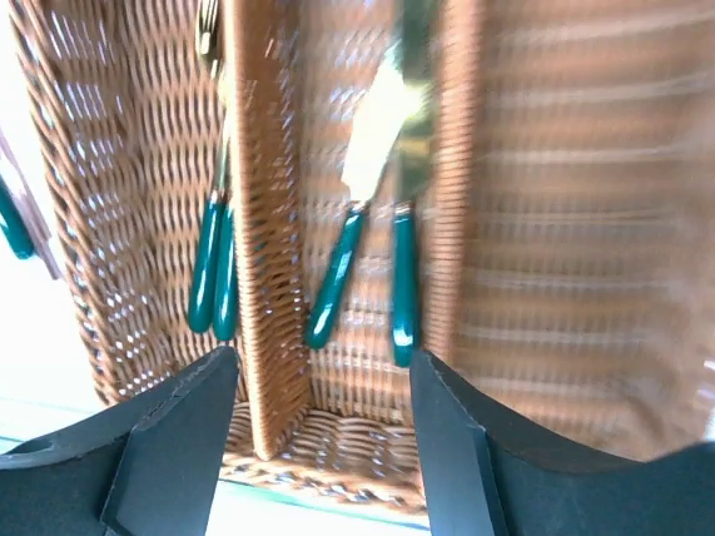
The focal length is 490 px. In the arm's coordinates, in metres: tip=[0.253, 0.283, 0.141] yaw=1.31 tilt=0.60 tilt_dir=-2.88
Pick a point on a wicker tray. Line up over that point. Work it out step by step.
Wicker tray: pixel (561, 234)
Where the gripper would land: (401, 263)
Error right in the picture ≈ 0.072 m
Error up in the picture ≈ 0.018 m
Picture right, in the arm's axes = (cos(yaw), sin(yaw)) = (cos(1.31), sin(1.31)) = (0.258, 0.966)
Picture up, in the arm's axes = (-sin(yaw), cos(yaw)) = (-0.966, 0.258)
Move = error right × picture right + error up × picture up = 0.072 × (0.258, 0.966) + 0.018 × (-0.966, 0.258) = (0.001, 0.074) m
Goal = tip + move = (0.253, 0.283) + (0.001, 0.074) = (0.254, 0.357) m
Distance to move = √(0.001² + 0.074²) = 0.074 m
Lined up to begin with (within 0.02 m)? 0.074 ≥ 0.02, so no
